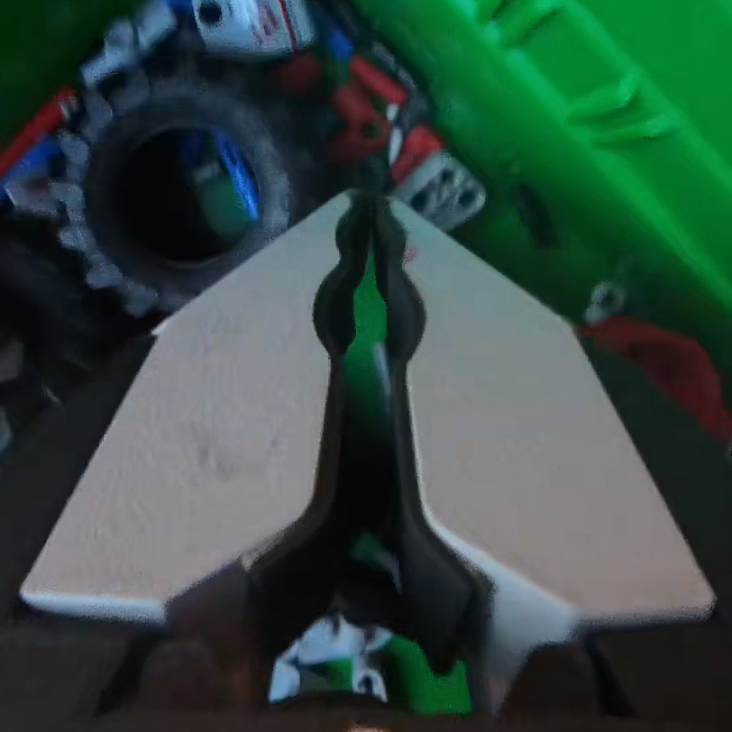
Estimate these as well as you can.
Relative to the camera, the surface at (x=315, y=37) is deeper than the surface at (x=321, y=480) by 3 inches.
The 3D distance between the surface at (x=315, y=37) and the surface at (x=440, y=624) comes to 5 inches.
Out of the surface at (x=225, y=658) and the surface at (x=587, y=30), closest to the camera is the surface at (x=225, y=658).
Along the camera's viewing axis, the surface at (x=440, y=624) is 3 inches out.
